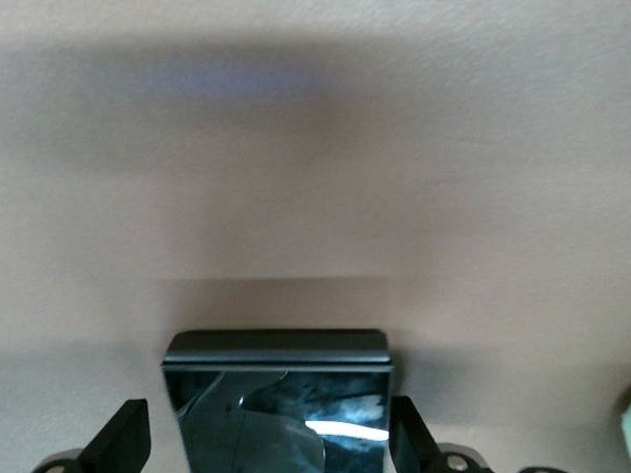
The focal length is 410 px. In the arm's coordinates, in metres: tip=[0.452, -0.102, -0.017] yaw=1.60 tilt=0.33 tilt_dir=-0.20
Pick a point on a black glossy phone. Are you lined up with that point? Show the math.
Black glossy phone: at (278, 424)
Going straight down, the gripper lands at: (269, 405)
Error right in the picture ≈ 0.006 m
Error up in the picture ≈ 0.016 m (measured in the arm's xy plane; from this camera angle, the point appears below the landing spot)
Picture right, in the arm's axes = (cos(yaw), sin(yaw)) = (cos(1.60), sin(1.60)) = (-0.029, 1.000)
Picture up, in the arm's axes = (-sin(yaw), cos(yaw)) = (-1.000, -0.029)
Move = error right × picture right + error up × picture up = 0.006 × (-0.029, 1.000) + 0.016 × (-1.000, -0.029) = (-0.016, 0.006) m
Goal = tip + move = (0.452, -0.102) + (-0.016, 0.006) = (0.436, -0.096) m
Distance to move = √((-0.016)² + 0.006²) = 0.017 m
Lined up (within 0.02 m)? 0.017 < 0.02, so yes
